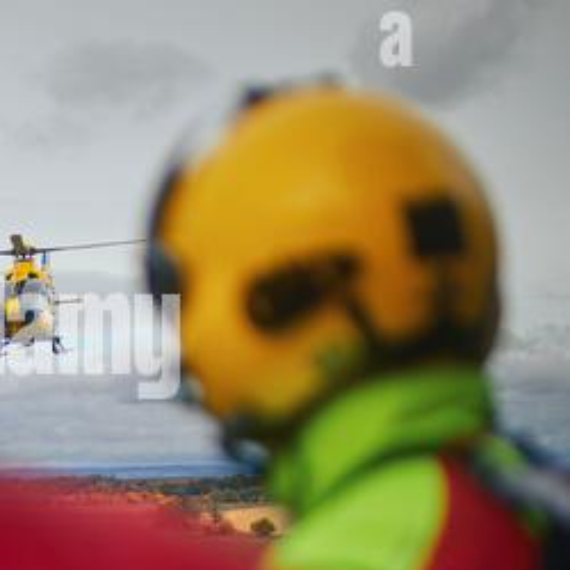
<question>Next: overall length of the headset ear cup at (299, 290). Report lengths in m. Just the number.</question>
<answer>0.09</answer>
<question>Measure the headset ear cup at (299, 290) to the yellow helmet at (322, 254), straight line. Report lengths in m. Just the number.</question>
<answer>0.04</answer>
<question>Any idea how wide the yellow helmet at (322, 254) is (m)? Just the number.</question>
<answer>0.26</answer>
